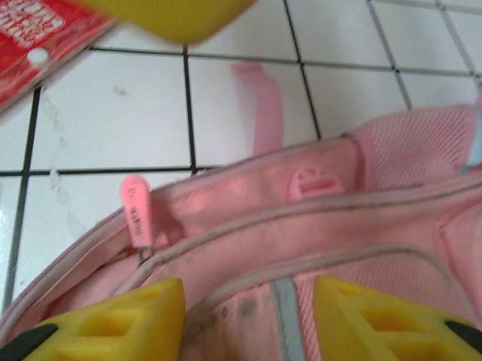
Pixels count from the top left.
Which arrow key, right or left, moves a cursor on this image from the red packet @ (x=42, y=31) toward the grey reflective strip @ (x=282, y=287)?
right
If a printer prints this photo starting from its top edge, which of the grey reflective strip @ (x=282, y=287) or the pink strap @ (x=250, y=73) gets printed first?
the pink strap
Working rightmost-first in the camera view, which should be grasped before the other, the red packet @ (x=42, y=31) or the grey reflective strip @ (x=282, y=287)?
the grey reflective strip
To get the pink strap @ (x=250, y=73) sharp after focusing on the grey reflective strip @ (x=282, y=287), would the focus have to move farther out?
yes
